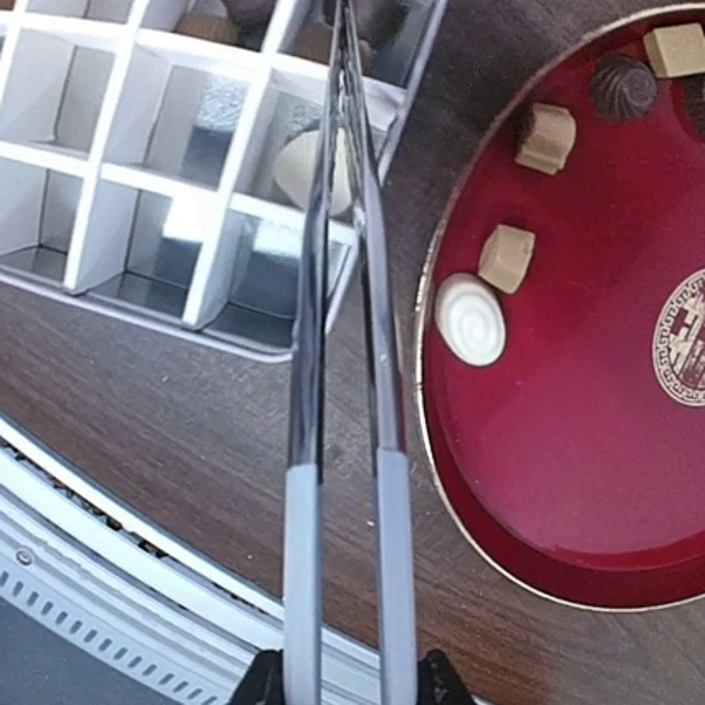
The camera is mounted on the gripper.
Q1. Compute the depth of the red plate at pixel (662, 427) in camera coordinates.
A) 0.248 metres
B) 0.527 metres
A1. A

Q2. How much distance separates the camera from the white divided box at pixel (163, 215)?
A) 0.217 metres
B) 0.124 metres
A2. A

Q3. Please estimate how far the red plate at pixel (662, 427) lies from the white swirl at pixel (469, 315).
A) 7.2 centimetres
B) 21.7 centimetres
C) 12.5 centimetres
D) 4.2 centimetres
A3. C

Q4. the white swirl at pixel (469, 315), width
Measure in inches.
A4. 1.0 inches

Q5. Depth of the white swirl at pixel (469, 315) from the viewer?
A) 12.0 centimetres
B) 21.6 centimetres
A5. B

